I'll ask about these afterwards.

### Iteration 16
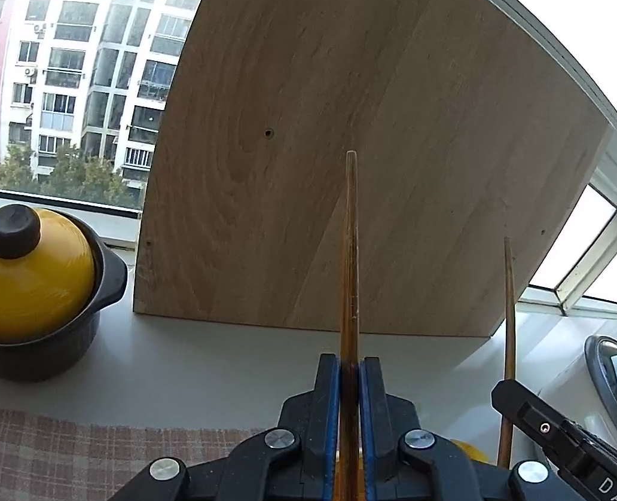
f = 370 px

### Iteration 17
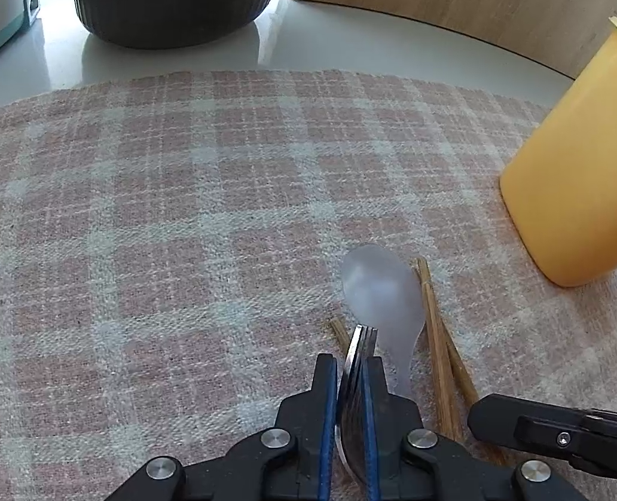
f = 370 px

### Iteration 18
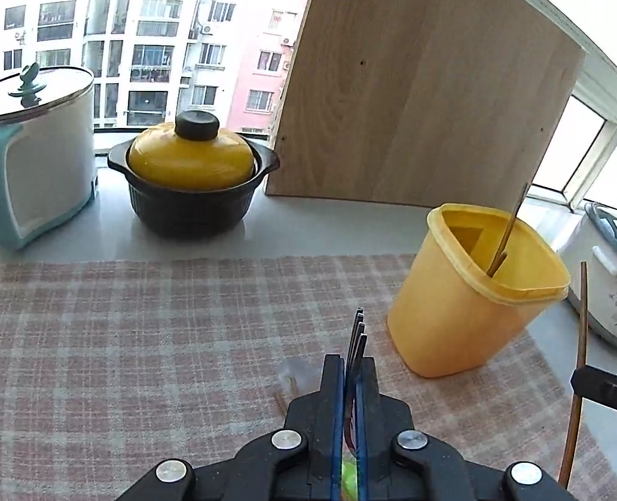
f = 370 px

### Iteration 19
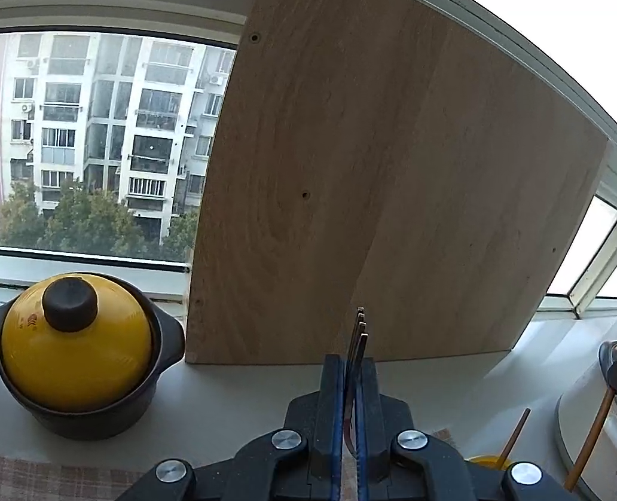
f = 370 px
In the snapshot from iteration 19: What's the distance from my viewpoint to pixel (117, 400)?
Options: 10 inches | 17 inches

10 inches

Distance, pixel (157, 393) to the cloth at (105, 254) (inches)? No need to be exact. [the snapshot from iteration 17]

2 inches.

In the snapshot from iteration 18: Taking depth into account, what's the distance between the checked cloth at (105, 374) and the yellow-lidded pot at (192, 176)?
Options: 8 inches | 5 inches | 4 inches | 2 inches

8 inches

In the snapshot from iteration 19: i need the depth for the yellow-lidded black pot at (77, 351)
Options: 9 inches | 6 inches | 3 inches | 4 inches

9 inches

